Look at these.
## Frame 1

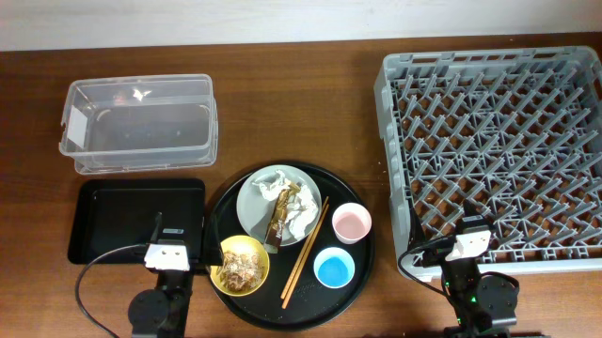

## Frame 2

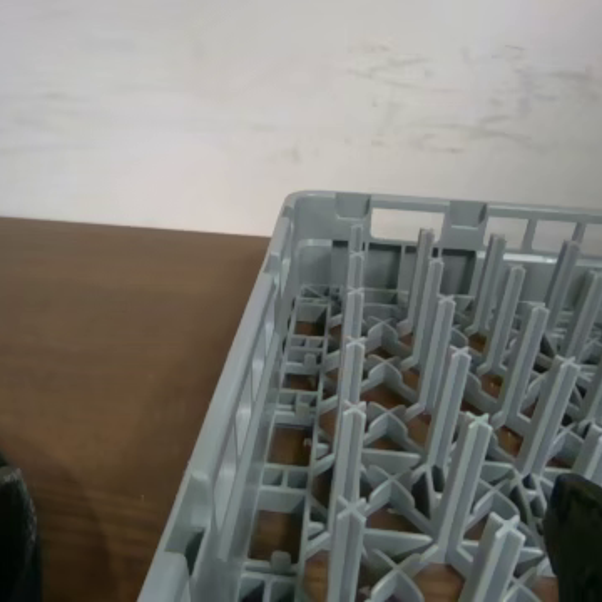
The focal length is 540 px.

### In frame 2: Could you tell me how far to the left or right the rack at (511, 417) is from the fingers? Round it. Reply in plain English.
15 centimeters to the right, roughly.

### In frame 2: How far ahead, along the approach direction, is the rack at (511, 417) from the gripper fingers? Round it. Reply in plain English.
Looks like 22 centimeters.

